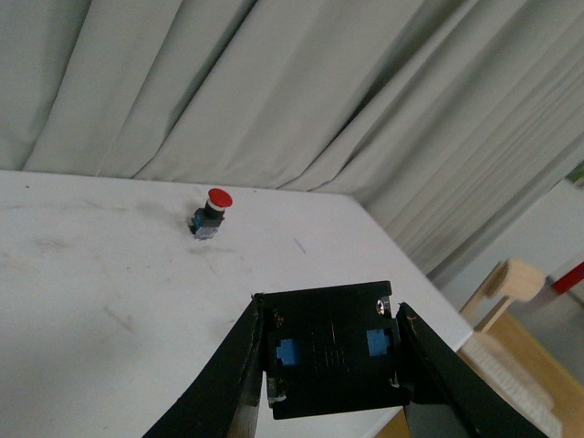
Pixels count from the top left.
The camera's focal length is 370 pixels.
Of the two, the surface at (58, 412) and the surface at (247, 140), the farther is the surface at (247, 140).
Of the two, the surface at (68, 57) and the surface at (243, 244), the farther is the surface at (243, 244).
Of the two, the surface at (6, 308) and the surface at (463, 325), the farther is the surface at (463, 325).
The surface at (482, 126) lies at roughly 984 millimetres from the camera.
